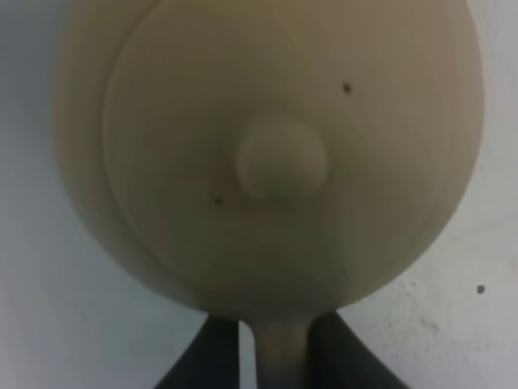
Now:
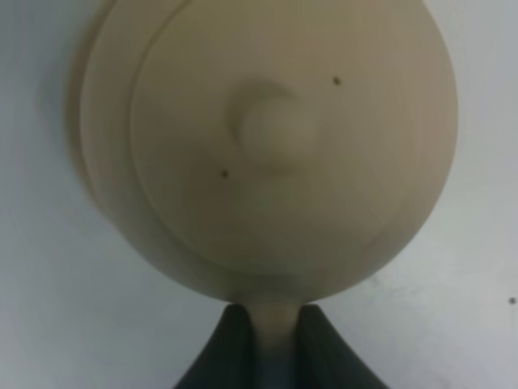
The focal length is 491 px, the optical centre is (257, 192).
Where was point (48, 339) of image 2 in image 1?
[11, 346]
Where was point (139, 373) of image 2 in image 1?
out of view
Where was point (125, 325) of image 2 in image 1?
[109, 342]
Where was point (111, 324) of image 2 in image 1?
[92, 339]
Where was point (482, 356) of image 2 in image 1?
out of view
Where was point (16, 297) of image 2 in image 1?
out of view
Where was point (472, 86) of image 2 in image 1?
out of view
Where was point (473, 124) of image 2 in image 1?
out of view
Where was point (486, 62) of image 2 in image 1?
out of view
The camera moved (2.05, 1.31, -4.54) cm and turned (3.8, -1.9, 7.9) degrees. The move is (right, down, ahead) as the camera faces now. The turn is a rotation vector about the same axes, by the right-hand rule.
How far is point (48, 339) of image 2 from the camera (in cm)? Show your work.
Match in image 1: (11, 346)
Lens distortion: small
Without the rotation = (11, 346) rotated by (-3.8, 1.9, -7.9) degrees = (51, 412)
Shift in y = 412 - 339 = 73 px
Pixels from centre = 412 - 192 = 220 px
Depth = (focal length * move down - pixels from centre * move ahead) / shift = (491 * 1.31 - 220 * (-4.54)) / 73 = (643.21 - (-998.8)) / 73 = 1642.01 / 73 = 22.5 cm
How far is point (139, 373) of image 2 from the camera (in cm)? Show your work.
Match in image 1: out of view, so can't triangulate
Depth by eye: about 23.0 cm
